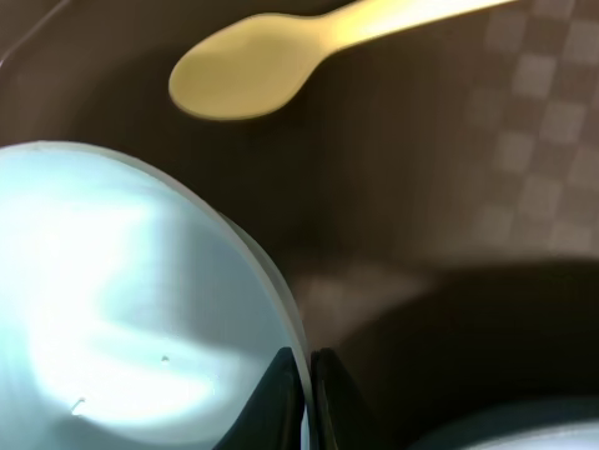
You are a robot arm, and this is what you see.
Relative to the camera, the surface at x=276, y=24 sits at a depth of 14.0 centimeters.
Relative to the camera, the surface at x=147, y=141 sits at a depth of 16.5 centimeters.
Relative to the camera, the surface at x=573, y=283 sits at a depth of 13.5 centimeters.
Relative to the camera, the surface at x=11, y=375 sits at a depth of 12.9 centimeters.
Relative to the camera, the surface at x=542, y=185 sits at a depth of 13.5 centimeters.
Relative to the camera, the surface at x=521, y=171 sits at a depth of 13.6 centimeters.
